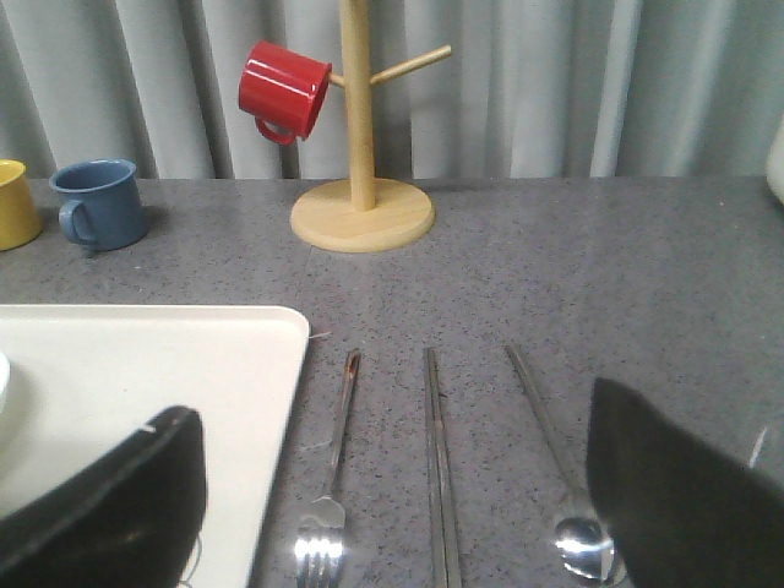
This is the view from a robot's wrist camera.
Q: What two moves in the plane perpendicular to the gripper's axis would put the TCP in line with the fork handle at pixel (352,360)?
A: Move the gripper 3.2 centimetres to the left and 14.1 centimetres down.
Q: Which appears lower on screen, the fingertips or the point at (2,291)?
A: The fingertips are lower in the photo.
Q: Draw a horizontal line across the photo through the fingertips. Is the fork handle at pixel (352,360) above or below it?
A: In the photo, the fork handle at pixel (352,360) is above the fingertips.
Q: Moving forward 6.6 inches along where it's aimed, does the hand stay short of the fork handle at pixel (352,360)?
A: Yes.
